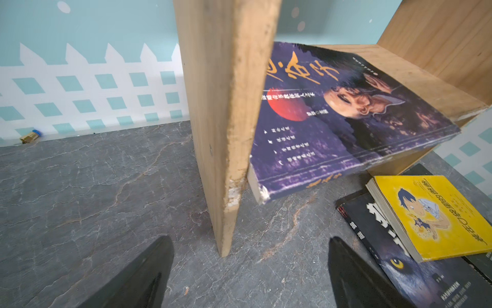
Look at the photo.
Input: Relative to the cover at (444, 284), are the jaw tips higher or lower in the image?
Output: Higher
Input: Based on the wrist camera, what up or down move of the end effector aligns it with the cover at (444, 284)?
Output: 0.211 metres down
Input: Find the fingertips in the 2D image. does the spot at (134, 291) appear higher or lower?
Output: Lower
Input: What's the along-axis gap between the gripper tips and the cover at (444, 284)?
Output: 0.087 metres
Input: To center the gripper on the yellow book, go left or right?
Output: Right
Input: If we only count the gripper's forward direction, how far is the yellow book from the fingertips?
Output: 0.158 metres
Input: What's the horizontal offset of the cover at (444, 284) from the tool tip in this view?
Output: 0.309 metres to the right
